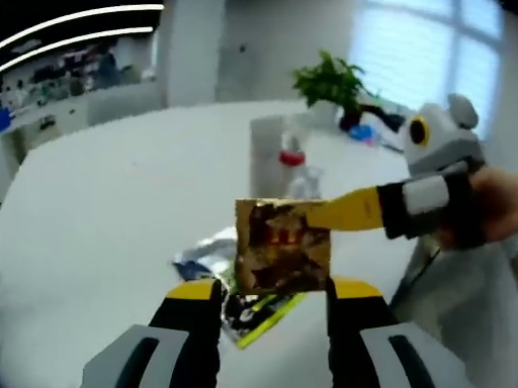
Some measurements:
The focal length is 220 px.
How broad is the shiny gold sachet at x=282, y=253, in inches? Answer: 2.4 in
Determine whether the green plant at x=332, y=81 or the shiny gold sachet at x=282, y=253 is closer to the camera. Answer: the shiny gold sachet
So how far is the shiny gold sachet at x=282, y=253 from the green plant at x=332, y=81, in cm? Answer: 96.0 cm
